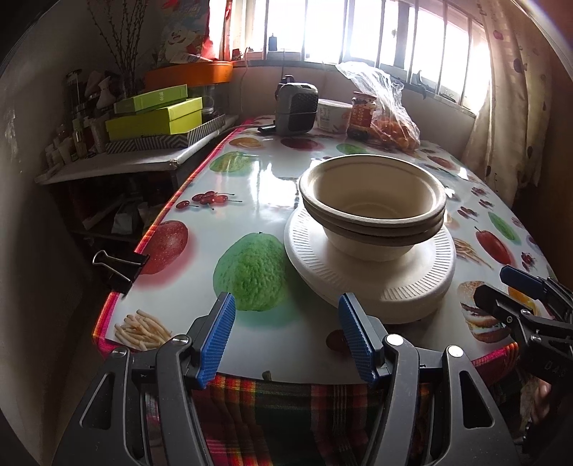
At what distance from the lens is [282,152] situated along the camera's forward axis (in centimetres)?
40.6

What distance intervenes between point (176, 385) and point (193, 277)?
0.141 metres

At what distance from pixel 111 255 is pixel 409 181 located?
989 millimetres

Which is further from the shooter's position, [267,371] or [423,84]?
[423,84]

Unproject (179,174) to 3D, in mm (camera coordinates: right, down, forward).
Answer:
(-239, -149, 442)

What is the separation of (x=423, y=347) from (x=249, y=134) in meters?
0.526

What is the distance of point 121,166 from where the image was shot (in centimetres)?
38.8

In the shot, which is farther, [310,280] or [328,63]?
[328,63]

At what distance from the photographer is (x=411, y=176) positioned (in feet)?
0.628

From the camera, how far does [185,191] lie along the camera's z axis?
0.286m

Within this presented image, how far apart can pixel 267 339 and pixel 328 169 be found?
0.168 m

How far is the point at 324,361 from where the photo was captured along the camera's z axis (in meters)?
0.136

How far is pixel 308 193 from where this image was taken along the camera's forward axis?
0.169m

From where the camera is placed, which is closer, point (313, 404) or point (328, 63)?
point (313, 404)

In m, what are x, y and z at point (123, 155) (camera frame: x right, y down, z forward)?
(-0.433, -0.227, 0.438)

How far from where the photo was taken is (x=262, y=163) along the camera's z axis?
1.177 ft

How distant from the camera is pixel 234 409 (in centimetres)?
11.3
